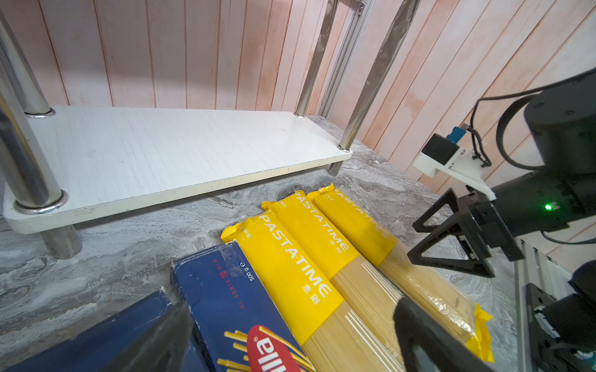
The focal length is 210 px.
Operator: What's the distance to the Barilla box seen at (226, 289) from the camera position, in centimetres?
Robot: 19.4
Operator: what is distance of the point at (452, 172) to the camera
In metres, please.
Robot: 0.244
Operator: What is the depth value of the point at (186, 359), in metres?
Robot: 0.126
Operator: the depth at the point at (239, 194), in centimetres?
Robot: 34.9
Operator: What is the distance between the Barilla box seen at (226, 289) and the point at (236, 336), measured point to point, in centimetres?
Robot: 3.9
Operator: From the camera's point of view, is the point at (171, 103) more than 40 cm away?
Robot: yes
